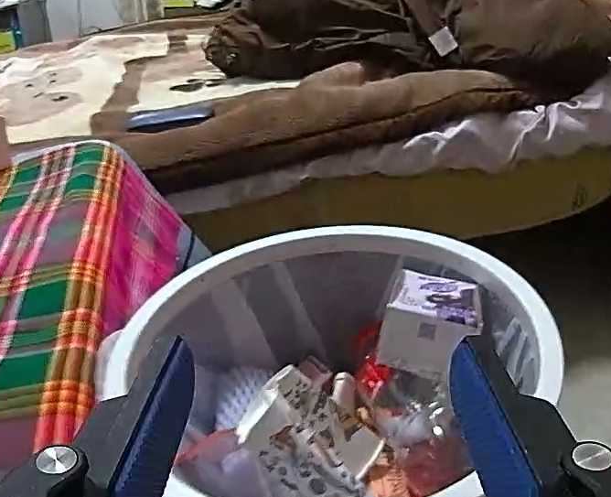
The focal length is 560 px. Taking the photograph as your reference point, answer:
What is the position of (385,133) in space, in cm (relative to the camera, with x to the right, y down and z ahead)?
(11.2, -16.1, 77.5)

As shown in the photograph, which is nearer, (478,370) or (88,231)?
(478,370)

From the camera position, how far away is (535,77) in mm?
797

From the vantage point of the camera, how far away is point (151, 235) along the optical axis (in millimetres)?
563

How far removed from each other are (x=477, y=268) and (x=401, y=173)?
47.9cm

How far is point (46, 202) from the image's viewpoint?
48.4 centimetres

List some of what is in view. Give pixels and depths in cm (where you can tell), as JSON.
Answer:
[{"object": "patterned paper cup", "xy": [320, 430]}, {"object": "white carton", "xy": [434, 320], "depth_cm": 27.5}]

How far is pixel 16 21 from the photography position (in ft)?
6.970

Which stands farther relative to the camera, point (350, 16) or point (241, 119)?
point (350, 16)

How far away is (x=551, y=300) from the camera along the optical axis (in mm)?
1046

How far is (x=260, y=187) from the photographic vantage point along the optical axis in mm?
758

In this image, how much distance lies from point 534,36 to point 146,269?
2.182 ft

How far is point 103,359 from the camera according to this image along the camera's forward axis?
11.44 inches

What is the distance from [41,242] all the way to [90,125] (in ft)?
1.758

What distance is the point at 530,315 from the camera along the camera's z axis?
11.06 inches

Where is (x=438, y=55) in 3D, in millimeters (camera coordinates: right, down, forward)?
(225, -325, 899)

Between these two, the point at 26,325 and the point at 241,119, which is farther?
the point at 241,119

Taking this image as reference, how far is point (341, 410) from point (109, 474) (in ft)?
0.730
